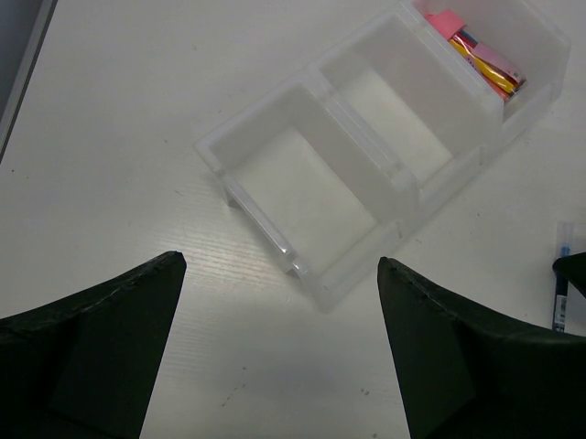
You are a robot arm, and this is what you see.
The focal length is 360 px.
Is pixel (265, 323) nearer the camera than pixel (477, 172), or is it the reverse?
=> pixel (265, 323)
The point at (562, 293) is how far from the camera?
=> 15.1 inches
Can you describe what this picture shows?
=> A gripper with two black fingers is over a pale tabletop that holds a whitish tray with compartments, some pink and yellow items in one of them, and a slim dark object off to the right.
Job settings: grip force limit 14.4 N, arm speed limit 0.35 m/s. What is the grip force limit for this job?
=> The grip force limit is 14.4 N.
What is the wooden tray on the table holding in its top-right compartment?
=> The tray isn't wooden but whitish plastic, and that compartment holds some pink and yellow items.
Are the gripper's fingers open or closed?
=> They are open.
what is distance between the point at (562, 293) and the point at (481, 55)
=> 10.7 inches
